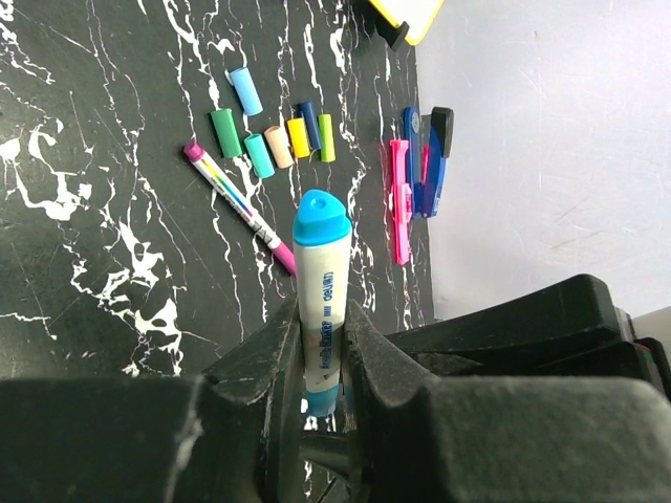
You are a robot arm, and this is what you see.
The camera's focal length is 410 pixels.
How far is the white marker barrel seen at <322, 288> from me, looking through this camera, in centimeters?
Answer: 10.4
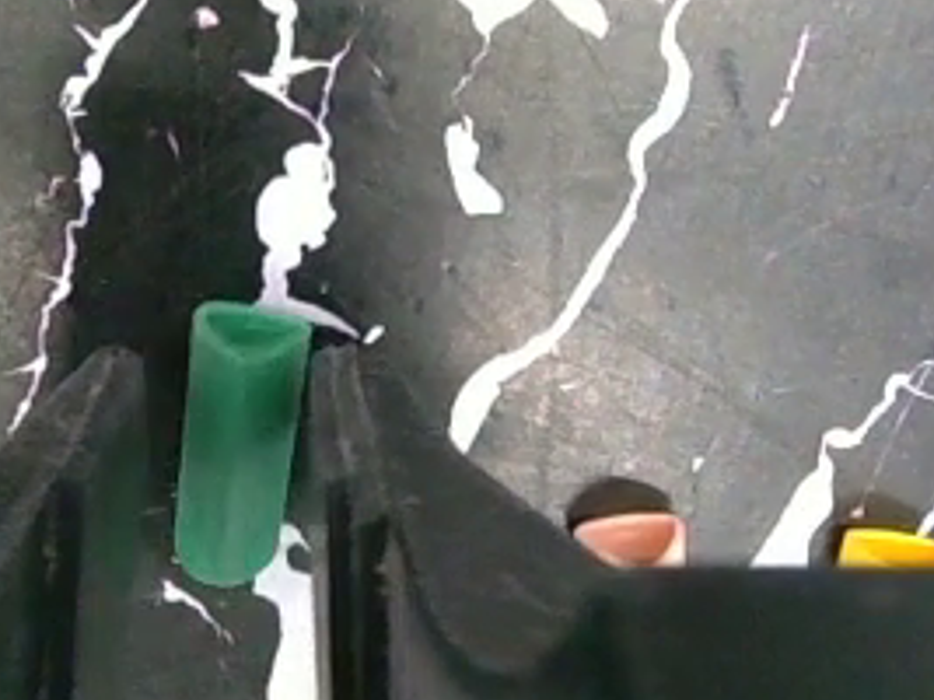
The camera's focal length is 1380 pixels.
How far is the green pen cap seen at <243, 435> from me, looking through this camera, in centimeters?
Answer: 15.1
